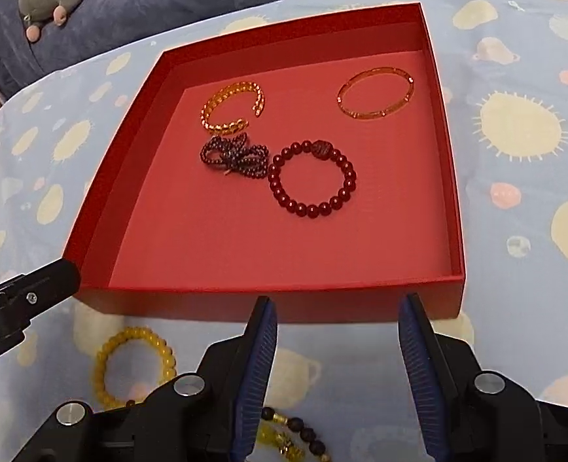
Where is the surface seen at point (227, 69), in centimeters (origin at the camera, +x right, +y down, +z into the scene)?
(-5.6, -15.1, 35.8)

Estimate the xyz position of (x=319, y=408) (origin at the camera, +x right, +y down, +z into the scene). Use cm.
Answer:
(1.6, 9.0, 19.3)

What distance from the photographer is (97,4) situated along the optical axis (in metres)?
0.897

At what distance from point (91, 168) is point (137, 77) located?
0.142 meters

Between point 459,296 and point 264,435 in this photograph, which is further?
point 264,435

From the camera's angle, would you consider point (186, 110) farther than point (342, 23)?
Yes

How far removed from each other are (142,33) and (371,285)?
97.0cm

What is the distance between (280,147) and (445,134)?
0.134 metres

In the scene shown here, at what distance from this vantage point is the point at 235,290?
18.5 centimetres

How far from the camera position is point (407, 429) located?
17.2 centimetres

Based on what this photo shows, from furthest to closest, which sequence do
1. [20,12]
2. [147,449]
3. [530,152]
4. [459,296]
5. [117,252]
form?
[20,12], [117,252], [530,152], [459,296], [147,449]

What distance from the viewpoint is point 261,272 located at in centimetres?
24.5

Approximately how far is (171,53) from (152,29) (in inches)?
25.86

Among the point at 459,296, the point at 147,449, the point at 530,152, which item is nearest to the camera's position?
the point at 147,449

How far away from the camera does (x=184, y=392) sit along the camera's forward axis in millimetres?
77

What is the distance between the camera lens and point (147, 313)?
24.2 centimetres

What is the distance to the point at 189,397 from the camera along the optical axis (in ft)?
0.247

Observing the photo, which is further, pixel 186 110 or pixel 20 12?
pixel 20 12

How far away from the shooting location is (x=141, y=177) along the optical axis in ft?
1.061

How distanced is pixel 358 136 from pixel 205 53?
0.569 ft

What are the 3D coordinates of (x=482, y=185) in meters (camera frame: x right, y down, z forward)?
(0.120, -0.027, 0.225)

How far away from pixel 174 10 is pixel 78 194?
0.682 m

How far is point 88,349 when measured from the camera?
25.9cm
